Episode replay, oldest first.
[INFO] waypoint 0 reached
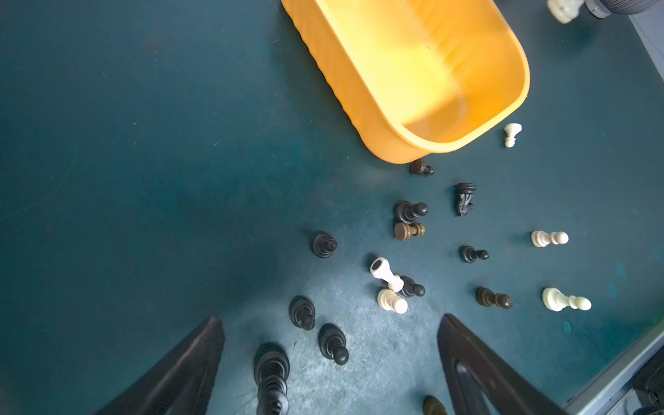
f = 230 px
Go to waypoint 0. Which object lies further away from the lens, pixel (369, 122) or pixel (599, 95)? Pixel (599, 95).
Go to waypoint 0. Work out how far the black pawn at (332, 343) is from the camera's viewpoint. 17.2 centimeters.
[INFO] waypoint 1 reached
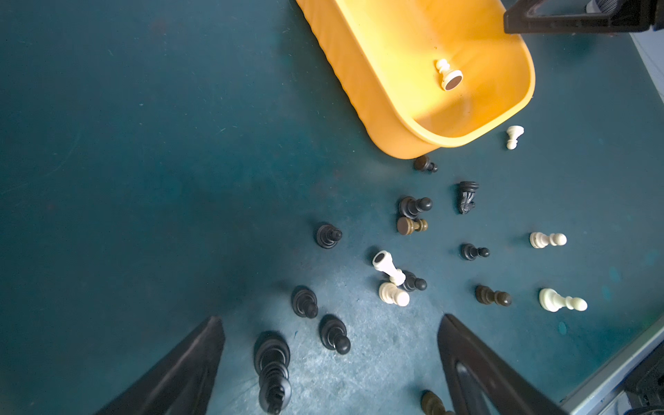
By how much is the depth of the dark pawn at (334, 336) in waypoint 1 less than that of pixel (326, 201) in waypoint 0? 4.3 centimeters.
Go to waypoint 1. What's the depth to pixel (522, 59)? 20.7 centimeters.
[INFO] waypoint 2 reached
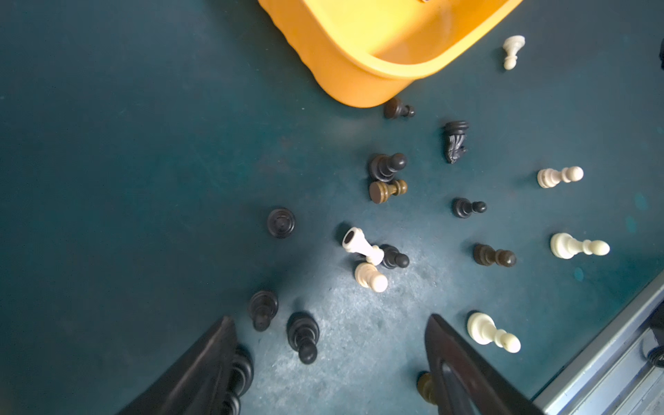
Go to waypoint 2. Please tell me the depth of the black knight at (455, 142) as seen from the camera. 18.6 centimeters.
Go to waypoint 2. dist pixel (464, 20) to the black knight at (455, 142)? 8.7 centimeters.
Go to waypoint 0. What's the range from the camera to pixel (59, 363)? 14.4 centimeters.
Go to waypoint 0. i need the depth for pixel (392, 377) 18.9 centimeters.
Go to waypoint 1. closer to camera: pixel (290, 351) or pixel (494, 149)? Pixel (290, 351).
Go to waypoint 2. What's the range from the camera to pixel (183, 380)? 6.4 centimeters.
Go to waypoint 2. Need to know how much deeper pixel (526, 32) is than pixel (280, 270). 6.6 centimeters.
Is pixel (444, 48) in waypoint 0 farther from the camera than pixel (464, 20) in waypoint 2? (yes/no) Yes.
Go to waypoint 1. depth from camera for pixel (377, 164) 22.3 centimeters.
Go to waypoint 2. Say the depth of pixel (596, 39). 24.3 centimeters.
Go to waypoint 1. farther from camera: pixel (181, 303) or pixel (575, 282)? Pixel (575, 282).
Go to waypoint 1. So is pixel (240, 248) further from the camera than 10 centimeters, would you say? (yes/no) Yes.
